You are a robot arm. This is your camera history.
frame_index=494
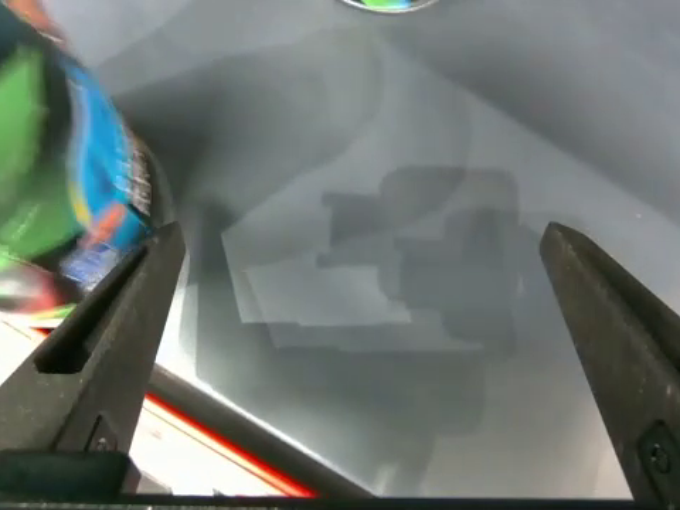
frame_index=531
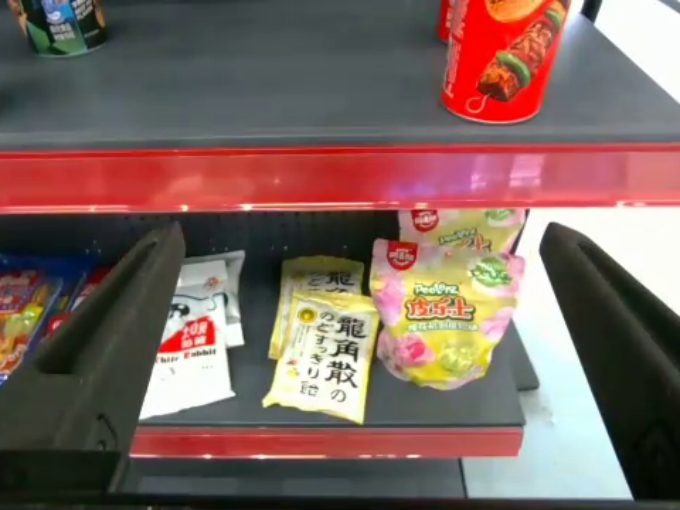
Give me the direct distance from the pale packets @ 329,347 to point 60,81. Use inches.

18.3

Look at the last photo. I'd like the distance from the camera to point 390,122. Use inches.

11.7

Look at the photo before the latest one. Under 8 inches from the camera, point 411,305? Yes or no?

Yes

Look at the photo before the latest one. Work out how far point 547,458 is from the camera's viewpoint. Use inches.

6.1

